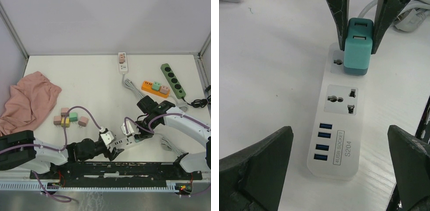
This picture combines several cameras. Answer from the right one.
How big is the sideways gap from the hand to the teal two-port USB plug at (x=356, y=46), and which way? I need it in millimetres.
Right: 15 mm.
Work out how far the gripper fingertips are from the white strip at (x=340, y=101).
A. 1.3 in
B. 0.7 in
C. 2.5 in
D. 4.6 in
C.
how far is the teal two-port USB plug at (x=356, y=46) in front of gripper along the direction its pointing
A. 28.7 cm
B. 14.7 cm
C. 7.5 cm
C.
